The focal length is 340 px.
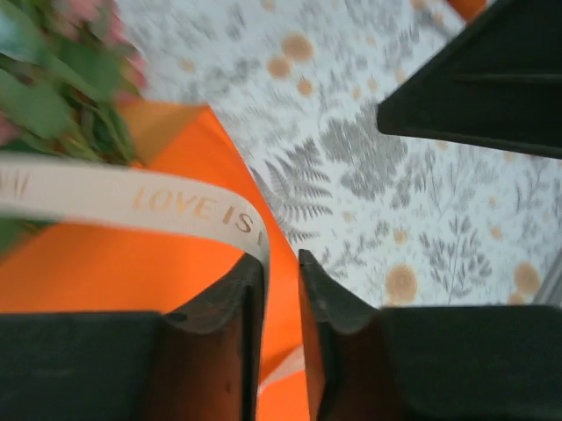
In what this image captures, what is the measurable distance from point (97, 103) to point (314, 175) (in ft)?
0.731

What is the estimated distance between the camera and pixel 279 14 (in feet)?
1.395

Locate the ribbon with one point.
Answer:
[132, 200]

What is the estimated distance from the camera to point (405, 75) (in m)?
0.455

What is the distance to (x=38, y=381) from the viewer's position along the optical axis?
30 mm

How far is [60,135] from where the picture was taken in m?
0.254

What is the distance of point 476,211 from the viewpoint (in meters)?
0.430

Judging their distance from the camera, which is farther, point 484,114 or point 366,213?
point 366,213

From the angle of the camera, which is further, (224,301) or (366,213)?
(366,213)

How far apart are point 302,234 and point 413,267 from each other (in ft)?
0.443

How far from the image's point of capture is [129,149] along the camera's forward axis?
319 mm

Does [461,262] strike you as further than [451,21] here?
No

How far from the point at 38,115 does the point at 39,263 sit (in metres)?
0.107

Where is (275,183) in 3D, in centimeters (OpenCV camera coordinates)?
(-0.2, -2.9, 36.7)

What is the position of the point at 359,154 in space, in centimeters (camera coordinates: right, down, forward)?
(9.6, -6.6, 40.5)

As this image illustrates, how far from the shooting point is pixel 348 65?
1.422 ft

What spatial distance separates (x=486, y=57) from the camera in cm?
11.8

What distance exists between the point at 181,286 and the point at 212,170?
10.5 cm
